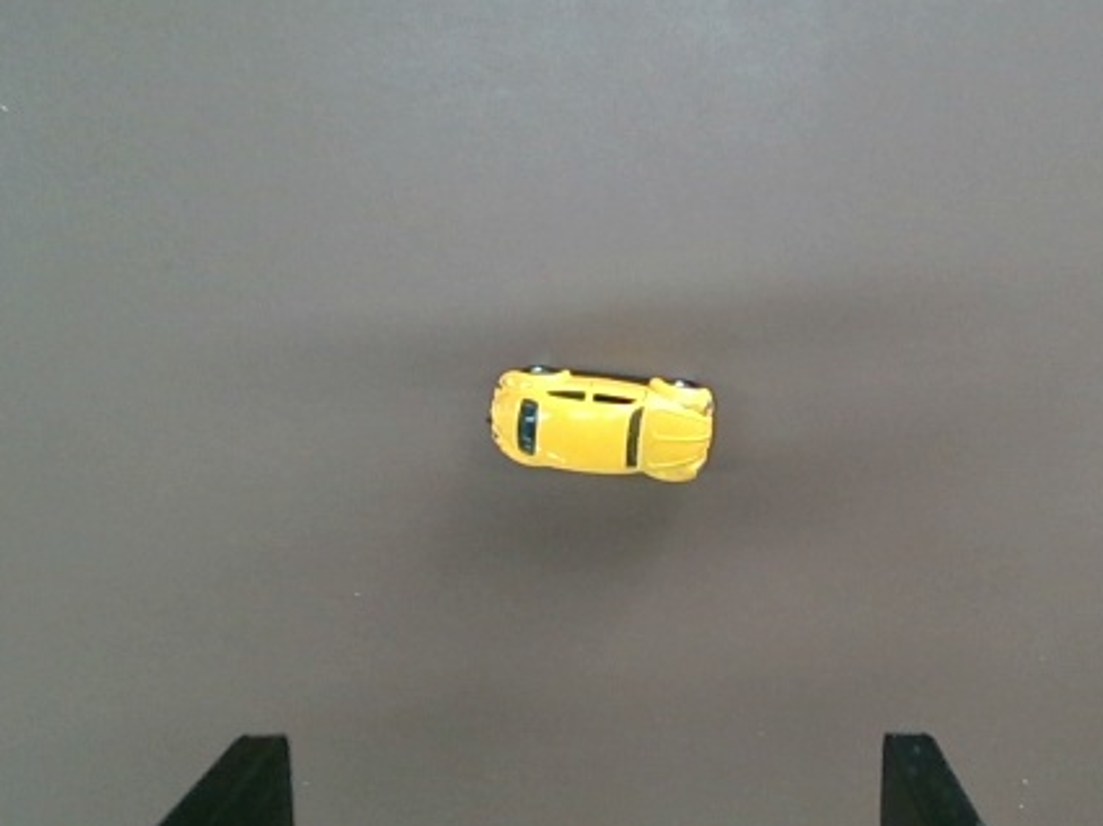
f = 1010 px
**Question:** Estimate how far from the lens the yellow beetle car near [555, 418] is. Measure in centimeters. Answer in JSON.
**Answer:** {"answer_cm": 46.1}

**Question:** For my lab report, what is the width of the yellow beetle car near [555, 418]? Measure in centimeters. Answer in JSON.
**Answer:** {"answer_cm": 4.6}

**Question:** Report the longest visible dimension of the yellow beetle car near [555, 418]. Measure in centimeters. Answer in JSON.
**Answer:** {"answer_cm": 10.7}

